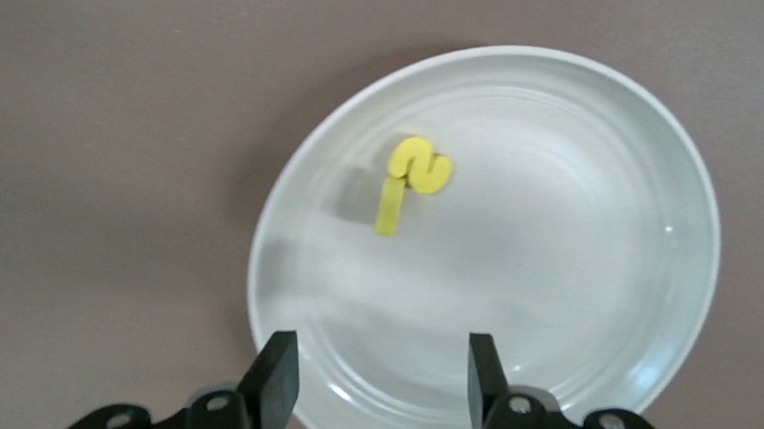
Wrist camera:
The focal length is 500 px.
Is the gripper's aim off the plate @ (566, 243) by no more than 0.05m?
no
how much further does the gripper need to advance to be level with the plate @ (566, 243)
Around 6.9cm to go.
